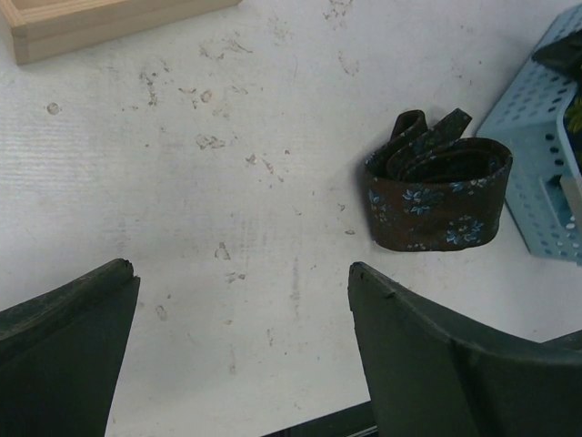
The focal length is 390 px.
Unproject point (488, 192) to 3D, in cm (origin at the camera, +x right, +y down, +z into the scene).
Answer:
(14.8, -1.9, 31.0)

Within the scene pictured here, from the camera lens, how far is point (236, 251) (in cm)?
29.1

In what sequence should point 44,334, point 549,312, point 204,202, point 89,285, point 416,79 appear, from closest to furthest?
point 44,334 → point 89,285 → point 204,202 → point 416,79 → point 549,312

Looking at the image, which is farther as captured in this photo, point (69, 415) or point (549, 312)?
point (549, 312)

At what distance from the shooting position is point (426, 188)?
12.02 inches

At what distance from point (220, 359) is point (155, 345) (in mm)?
51

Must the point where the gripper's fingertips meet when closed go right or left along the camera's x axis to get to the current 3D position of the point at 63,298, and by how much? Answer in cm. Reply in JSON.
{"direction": "left", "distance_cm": 3.9}

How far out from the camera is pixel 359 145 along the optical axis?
35.8 centimetres

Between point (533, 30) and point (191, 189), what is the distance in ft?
1.62

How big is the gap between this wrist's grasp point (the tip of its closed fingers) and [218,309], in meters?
0.15

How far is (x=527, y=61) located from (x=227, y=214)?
0.45 m

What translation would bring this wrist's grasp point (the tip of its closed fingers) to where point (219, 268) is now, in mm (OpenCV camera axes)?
(-33, 17, 135)

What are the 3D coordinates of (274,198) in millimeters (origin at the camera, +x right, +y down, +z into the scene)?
(-14, -15, 308)

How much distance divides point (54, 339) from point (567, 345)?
68.9 centimetres

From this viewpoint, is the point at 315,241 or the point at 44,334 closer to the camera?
the point at 44,334

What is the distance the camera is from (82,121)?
0.23 m

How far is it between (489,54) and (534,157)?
13.7cm

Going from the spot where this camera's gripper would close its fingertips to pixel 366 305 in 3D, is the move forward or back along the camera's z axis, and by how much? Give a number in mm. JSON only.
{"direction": "back", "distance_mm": 20}

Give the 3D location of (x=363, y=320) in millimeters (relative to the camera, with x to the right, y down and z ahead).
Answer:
(23, 33, 131)

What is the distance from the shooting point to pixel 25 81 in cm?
21.3

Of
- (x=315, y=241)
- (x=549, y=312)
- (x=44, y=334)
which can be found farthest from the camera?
(x=549, y=312)

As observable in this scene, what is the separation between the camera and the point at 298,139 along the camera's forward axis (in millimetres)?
321

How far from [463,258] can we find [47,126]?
0.41 metres

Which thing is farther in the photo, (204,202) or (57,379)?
(204,202)

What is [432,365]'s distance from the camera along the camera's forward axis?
8.1 centimetres

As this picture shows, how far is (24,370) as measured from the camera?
0.07 meters

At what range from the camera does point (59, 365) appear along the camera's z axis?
87 millimetres
